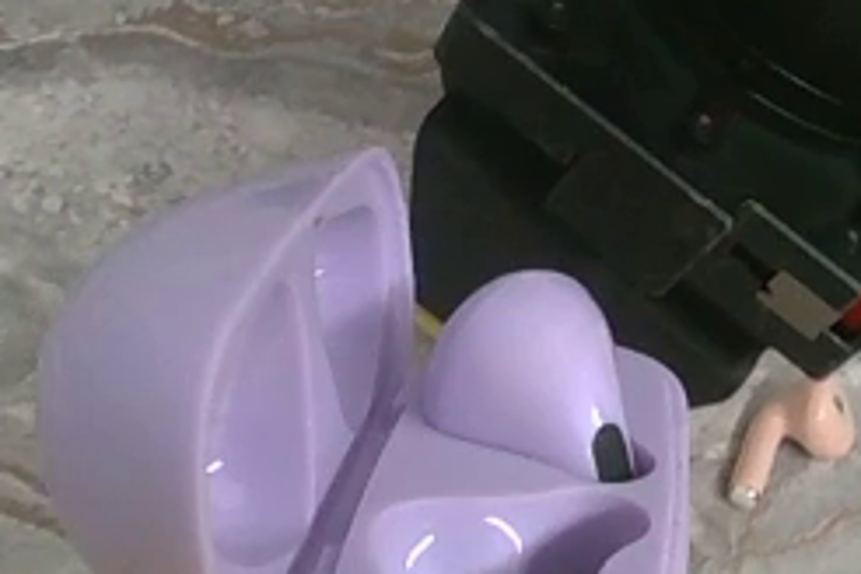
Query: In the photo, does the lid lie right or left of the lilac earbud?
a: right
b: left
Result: b
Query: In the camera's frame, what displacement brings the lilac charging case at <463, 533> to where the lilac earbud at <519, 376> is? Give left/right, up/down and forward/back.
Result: Right: 0.4cm, then up: 0.8cm, then forward: 0.7cm.
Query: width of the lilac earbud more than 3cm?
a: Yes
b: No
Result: b
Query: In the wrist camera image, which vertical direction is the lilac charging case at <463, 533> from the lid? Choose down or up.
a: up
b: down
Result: b
